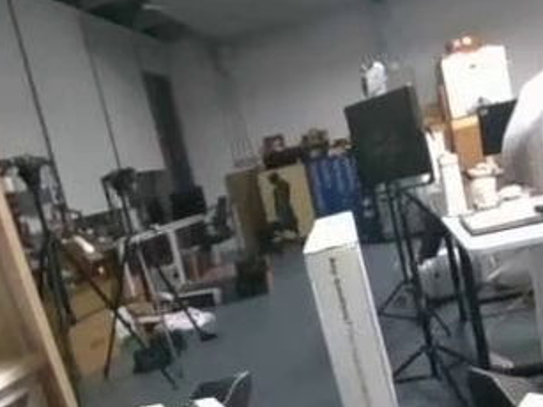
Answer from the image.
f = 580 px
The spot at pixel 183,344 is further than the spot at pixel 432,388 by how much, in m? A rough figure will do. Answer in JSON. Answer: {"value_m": 1.8}
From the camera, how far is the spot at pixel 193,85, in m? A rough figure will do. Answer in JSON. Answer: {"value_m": 7.5}
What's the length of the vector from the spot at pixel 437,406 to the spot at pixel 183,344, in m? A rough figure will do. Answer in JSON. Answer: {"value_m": 2.4}
